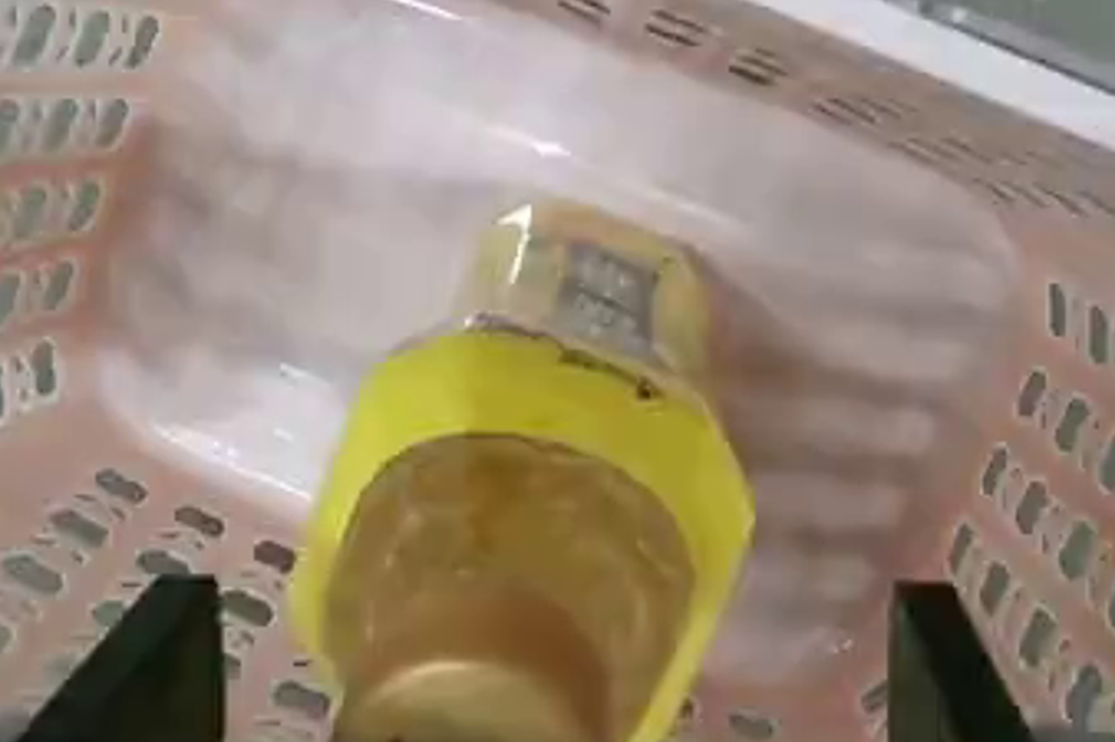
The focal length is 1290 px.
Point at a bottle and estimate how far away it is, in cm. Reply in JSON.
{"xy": [532, 522], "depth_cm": 16.0}
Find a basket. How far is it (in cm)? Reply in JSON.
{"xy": [70, 64], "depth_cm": 28.6}
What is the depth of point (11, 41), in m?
0.26
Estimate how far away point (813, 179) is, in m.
0.34
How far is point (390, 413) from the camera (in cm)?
18.0
